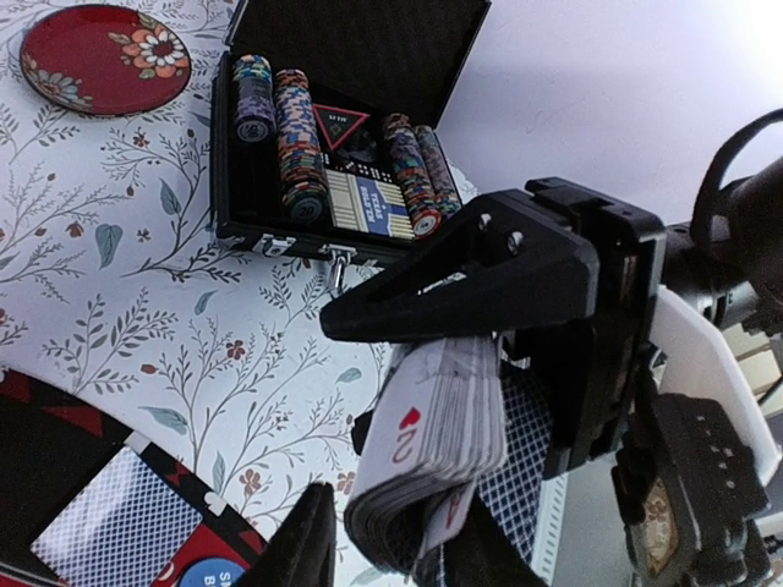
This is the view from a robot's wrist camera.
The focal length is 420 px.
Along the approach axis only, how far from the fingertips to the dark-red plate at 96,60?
About 0.253 meters.
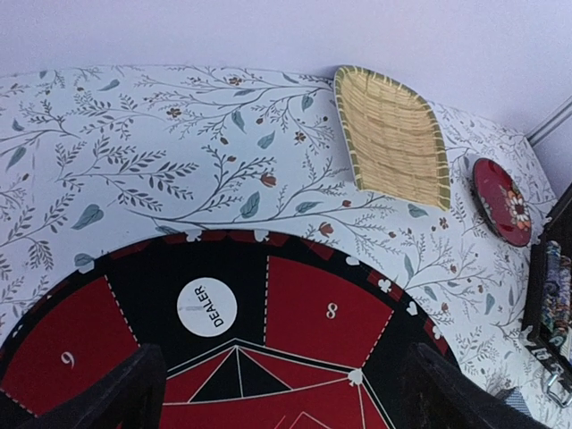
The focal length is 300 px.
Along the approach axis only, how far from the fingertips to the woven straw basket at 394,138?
About 0.323 meters.
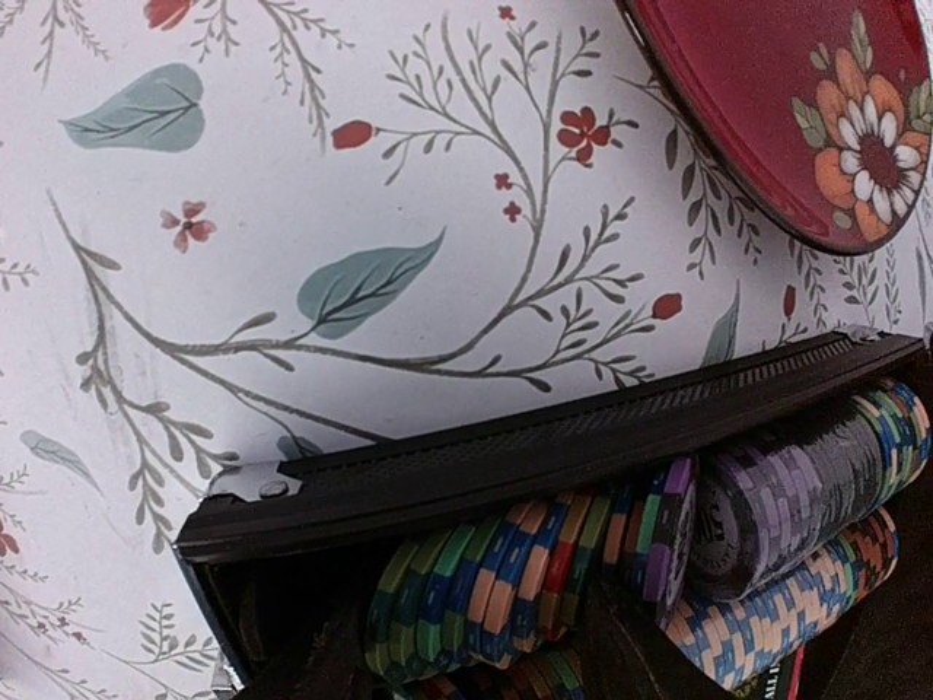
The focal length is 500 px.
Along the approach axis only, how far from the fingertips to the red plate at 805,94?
About 0.068 meters.
